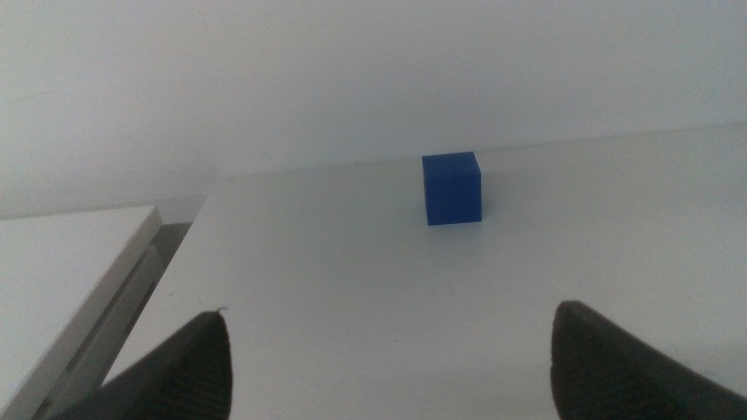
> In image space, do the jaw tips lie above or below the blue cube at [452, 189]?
below
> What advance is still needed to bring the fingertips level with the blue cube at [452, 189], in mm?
363
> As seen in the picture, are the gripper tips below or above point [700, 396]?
above
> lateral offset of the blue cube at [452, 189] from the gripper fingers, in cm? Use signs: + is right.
+7.0
